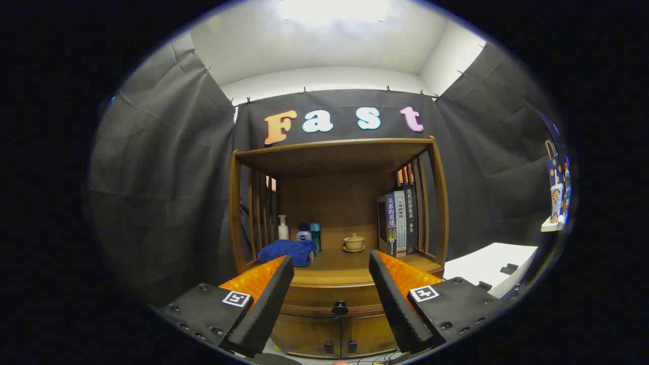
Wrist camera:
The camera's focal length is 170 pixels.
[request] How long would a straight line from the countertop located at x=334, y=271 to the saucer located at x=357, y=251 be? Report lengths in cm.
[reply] 22.5cm.
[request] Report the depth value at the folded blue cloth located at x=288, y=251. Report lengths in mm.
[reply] 539mm.
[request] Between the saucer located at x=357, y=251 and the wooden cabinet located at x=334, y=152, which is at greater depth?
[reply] The saucer.
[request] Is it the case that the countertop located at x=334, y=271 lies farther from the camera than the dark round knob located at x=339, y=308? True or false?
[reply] True.
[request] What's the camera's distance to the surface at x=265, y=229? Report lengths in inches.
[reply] 24.7in.
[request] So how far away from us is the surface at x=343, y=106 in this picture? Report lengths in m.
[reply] 1.160m.
